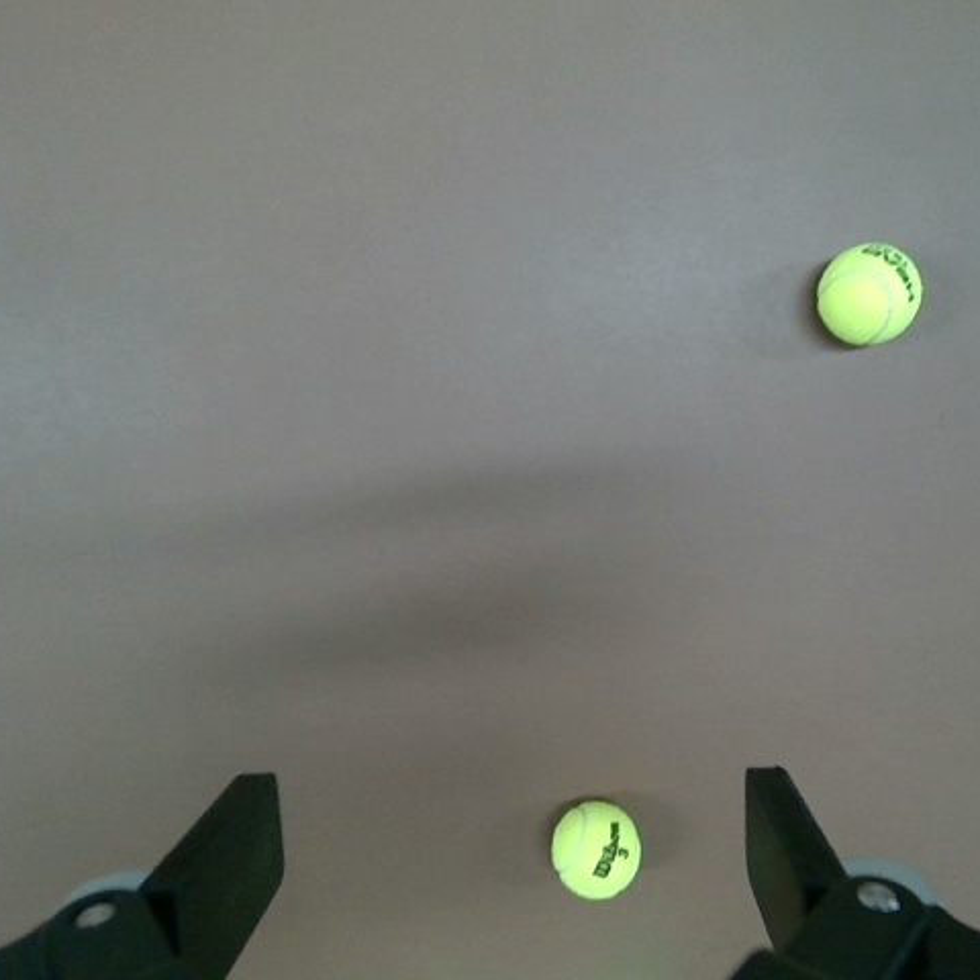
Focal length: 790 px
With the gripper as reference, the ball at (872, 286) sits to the right.
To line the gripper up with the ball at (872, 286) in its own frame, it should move 21 cm right and 15 cm up.
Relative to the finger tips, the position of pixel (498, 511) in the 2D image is higher.
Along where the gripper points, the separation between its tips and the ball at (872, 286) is 36 cm.
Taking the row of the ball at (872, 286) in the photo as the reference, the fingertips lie below it.
